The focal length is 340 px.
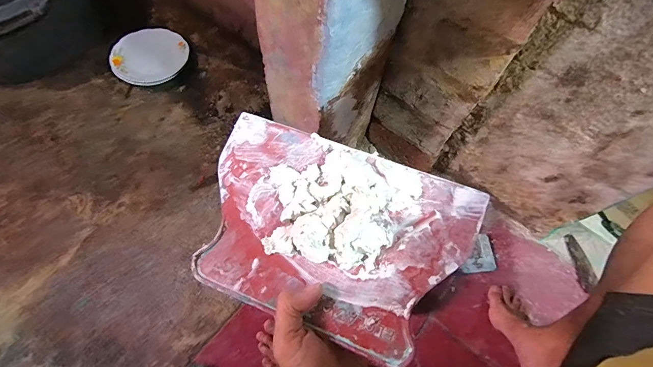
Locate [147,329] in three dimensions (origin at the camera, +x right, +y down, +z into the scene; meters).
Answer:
(-0.348, 0.284, 0.649)

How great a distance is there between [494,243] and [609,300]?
321 mm

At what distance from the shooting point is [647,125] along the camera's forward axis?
0.473 m

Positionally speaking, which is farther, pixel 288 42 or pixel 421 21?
pixel 421 21

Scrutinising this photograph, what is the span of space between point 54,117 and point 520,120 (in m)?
1.142

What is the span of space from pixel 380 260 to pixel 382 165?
73 millimetres

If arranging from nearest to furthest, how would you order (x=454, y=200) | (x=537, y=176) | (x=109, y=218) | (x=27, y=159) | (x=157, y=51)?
(x=454, y=200) → (x=537, y=176) → (x=109, y=218) → (x=27, y=159) → (x=157, y=51)

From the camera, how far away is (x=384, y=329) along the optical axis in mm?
244

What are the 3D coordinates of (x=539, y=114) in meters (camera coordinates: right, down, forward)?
(0.352, -0.115, 0.563)

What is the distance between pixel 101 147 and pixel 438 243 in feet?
3.005

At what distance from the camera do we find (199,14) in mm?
1057

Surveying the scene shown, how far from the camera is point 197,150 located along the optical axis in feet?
2.913

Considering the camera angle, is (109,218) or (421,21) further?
(109,218)

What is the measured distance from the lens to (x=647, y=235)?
0.441 meters

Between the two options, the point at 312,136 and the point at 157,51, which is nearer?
the point at 312,136

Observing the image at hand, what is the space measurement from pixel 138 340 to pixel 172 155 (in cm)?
43.9

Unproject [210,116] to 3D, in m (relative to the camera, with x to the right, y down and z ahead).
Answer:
(-0.324, -0.188, 0.937)

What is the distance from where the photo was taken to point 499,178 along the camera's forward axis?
0.725 meters

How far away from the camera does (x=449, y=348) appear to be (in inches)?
26.13

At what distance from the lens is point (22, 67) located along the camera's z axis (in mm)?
987

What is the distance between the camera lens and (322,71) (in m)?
0.470

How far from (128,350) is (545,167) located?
2.801 ft

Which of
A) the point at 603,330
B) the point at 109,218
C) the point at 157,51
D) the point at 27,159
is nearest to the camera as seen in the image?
the point at 603,330
